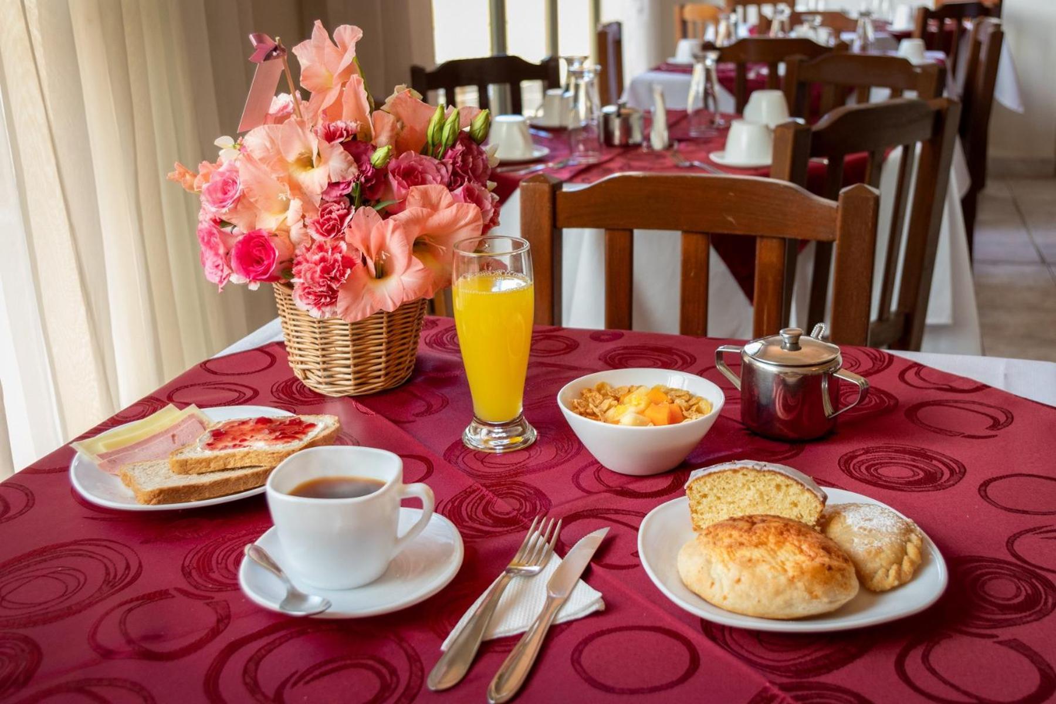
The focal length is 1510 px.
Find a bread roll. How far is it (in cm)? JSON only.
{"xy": [767, 568], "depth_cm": 96.0}
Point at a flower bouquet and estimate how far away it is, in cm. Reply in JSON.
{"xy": [347, 215], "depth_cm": 123.7}
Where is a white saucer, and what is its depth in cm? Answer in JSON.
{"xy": [849, 616], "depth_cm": 96.4}
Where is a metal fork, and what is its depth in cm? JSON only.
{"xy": [490, 601], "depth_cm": 99.4}
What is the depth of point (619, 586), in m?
1.023
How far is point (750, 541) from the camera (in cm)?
97.9
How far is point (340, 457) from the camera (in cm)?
104.2
